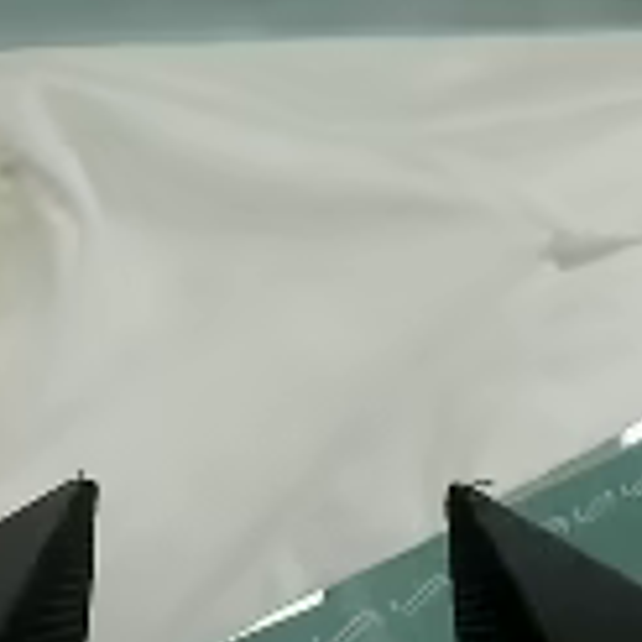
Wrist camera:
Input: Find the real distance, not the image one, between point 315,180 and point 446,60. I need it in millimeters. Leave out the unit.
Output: 56
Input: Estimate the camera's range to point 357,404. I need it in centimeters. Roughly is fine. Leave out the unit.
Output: 35
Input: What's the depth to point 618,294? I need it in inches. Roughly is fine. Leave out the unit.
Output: 17
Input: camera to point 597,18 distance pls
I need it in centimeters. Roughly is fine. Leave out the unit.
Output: 39
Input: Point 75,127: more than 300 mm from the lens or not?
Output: no
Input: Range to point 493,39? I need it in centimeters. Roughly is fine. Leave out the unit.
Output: 35
